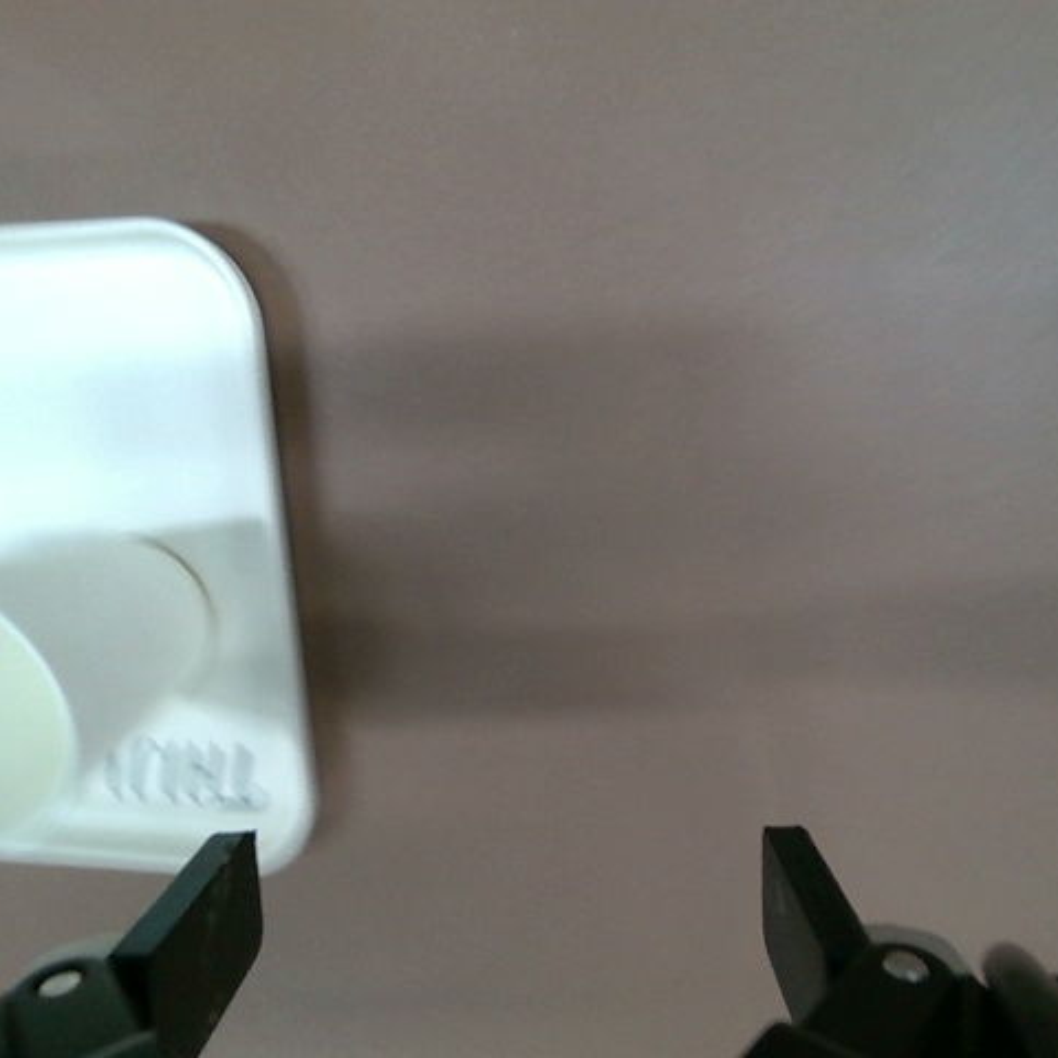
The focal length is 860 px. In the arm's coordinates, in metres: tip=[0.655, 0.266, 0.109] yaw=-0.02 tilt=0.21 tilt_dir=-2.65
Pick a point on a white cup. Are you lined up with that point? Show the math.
White cup: pixel (5, 673)
Where the gripper would land: (595, 644)
Gap right in the picture ≈ -0.177 m
Gap up in the picture ≈ -0.004 m
Picture right, in the arm's axes = (cos(yaw), sin(yaw)) = (cos(-0.02), sin(-0.02)) = (1.000, -0.020)
Picture up, in the arm's axes = (-sin(yaw), cos(yaw)) = (0.020, 1.000)
Move = gap right * picture right + gap up * picture up = -0.177 * (1.000, -0.020) + (-0.004) * (0.020, 1.000) = (-0.177, 0.000) m
Target = tip + move = (0.655, 0.266) + (-0.177, 0.000) = (0.478, 0.266) m
Length of the move = sqrt((-0.177)^2 + 0.000^2) = 0.177 m
Lined up (within 0.02 m)? 0.177 >= 0.02, so no
